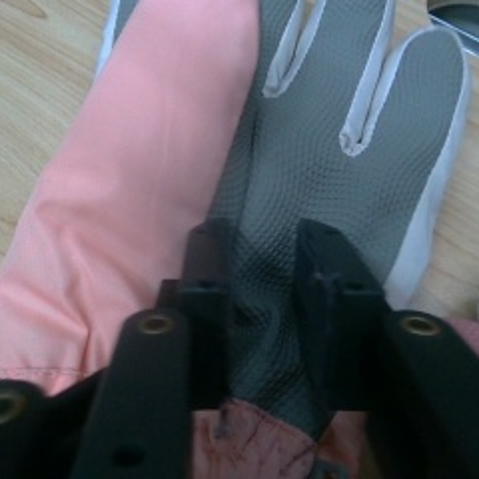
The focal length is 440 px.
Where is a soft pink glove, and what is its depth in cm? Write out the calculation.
Position in the image: (126, 188)
Opposite edges: (54, 157), (198, 222)
Size in pixels = sqrt((198 - 54)**2 + (222 - 157)**2) = 158 px
Real size ~ 3.9 cm
Depth = focal length * real size / size in pixels = 440 * 3.9 / 158 = 10.9 cm
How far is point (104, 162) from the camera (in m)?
0.105
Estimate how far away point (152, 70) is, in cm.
11.6
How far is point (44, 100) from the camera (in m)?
0.154
